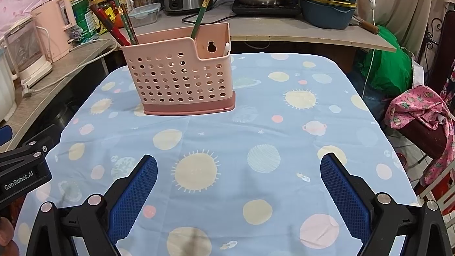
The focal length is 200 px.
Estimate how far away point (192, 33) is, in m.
0.314
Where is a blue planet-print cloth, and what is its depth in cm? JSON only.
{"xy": [238, 222], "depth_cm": 20.8}
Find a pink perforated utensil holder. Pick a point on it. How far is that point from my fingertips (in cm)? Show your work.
Where the fingertips would meet: at (240, 156), depth ~ 12.9 cm
Pink perforated utensil holder: at (180, 75), depth ~ 32.0 cm
Ahead = object depth - fingertip depth = 32.0 - 12.9 = 19.1 cm
Right of the fingertips ~ -9.6 cm
Down from the fingertips ~ -7.8 cm
Total distance = sqrt(ahead**2 + right**2 + down**2) = sqrt(19.1**2 + (-9.6)**2 + (-7.8)**2) = 22.8 cm
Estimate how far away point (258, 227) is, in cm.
20.0
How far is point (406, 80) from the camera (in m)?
0.699
